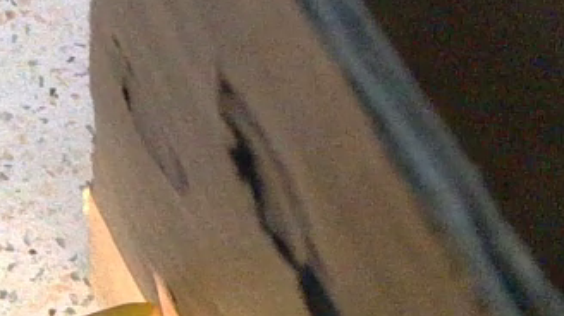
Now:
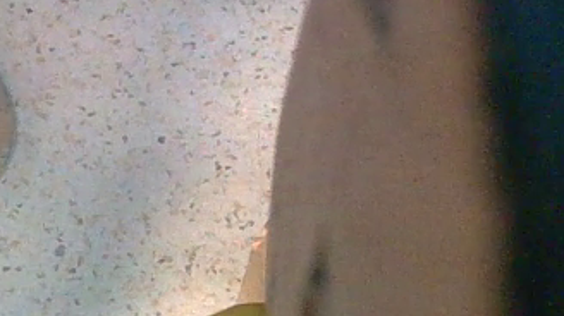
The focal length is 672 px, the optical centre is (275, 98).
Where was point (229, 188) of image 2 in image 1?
out of view
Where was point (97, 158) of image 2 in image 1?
out of view
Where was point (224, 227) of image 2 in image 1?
out of view
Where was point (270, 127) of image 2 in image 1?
out of view
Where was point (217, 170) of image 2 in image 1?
out of view
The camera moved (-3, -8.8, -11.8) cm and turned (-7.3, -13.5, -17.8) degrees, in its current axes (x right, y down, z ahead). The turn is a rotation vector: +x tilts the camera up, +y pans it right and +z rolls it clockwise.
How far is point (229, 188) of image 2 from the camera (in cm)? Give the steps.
Match in image 1: out of view, so can't triangulate
Depth by eye ~ 29.7 cm
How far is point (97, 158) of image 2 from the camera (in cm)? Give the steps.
Match in image 1: out of view, so can't triangulate
Depth by eye ~ 28.8 cm
